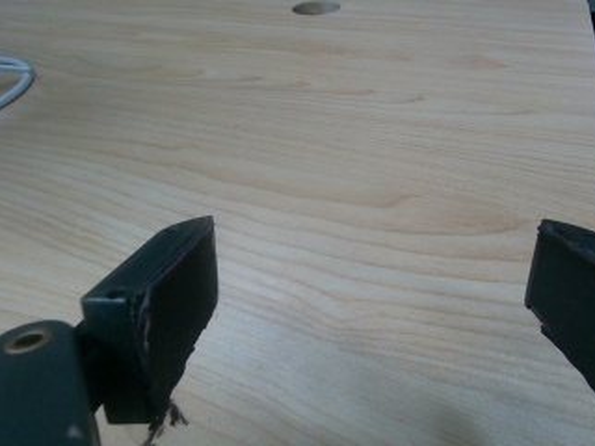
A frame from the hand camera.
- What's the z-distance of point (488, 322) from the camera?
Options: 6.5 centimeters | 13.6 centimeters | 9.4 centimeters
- 13.6 centimeters
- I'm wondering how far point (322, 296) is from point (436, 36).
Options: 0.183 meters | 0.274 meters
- 0.274 meters
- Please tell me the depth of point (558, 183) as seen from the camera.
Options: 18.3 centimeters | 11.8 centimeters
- 18.3 centimeters
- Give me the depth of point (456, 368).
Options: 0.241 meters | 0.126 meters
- 0.126 meters
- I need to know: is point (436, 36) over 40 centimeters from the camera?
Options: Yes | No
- No
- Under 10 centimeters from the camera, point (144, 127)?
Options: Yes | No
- No
